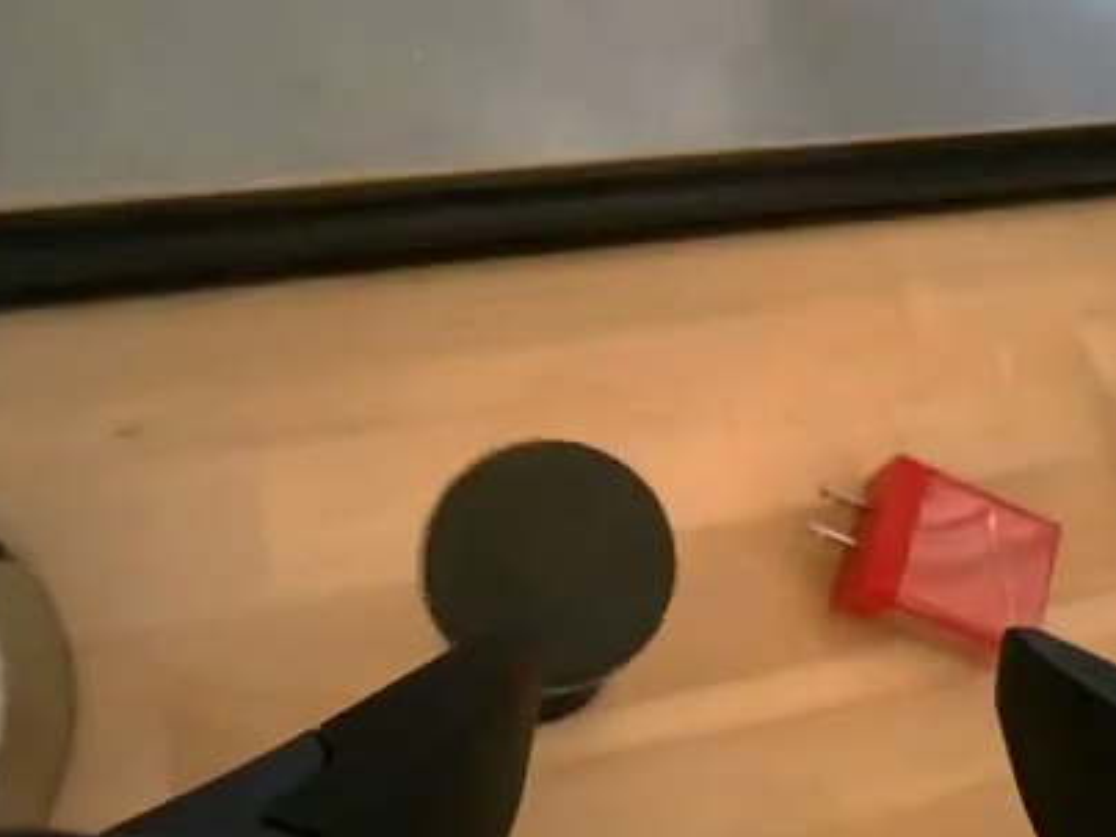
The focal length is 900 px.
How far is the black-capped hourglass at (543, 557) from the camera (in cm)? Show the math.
Actual size ≈ 4.5 cm
Edges: (456, 481), (642, 645)
Size in pixels = sqrt((642 - 456)^2 + (645 - 481)^2) = 248 px
Distance from the camera = focal length * actual size / size in pixels = 900 * 4.5 / 248 = 16.3 cm
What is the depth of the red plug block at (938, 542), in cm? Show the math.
Actual size ≈ 4.6 cm
Edges: (910, 630), (958, 480)
Size in pixels = sqrt((958 - 910)^2 + (630 - 480)^2) = 157 px
Distance from the camera = focal length * actual size / size in pixels = 900 * 4.6 / 157 = 26.4 cm
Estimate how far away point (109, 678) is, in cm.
22.8
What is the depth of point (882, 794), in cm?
25.9
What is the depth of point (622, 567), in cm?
16.4
